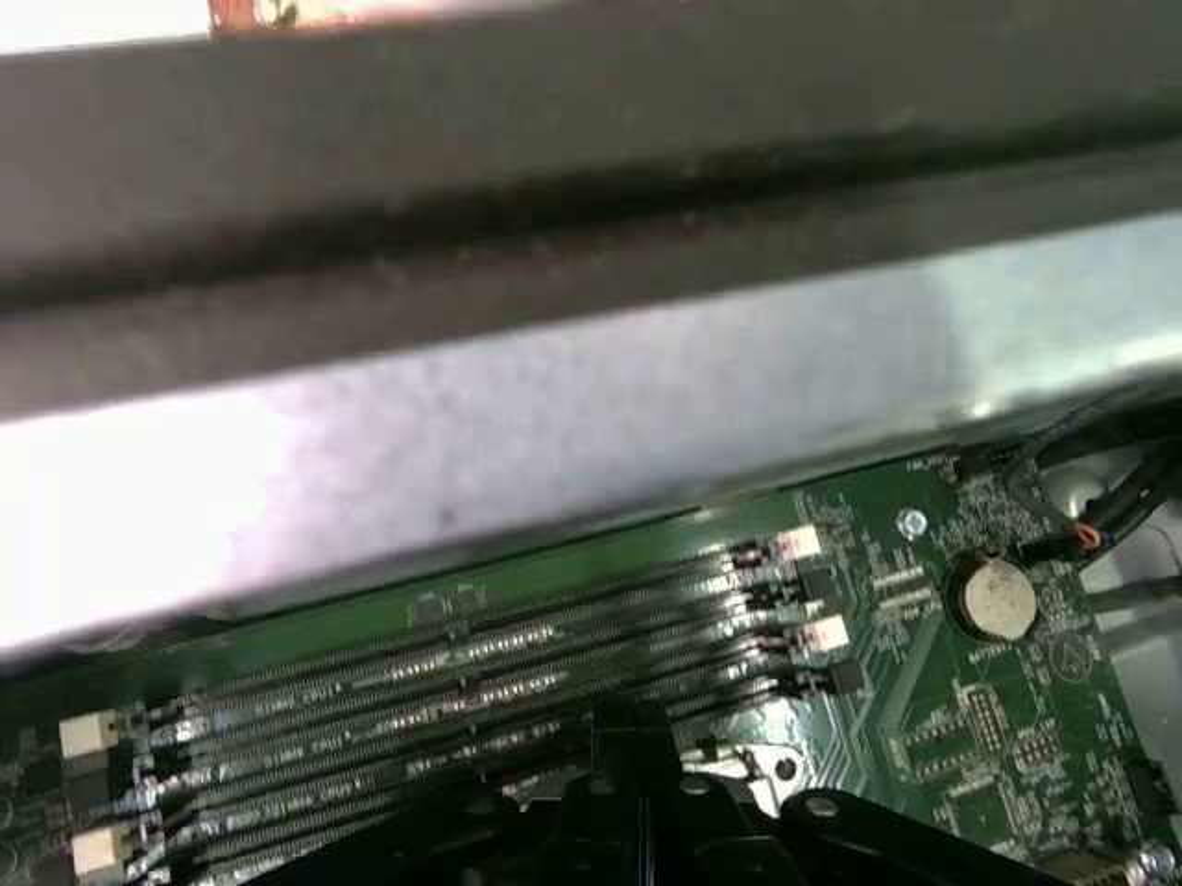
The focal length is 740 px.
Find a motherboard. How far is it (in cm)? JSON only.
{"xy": [261, 746], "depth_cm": 15.1}
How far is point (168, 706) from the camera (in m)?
0.15
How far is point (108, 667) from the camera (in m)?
0.15
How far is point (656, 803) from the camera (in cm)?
10.0
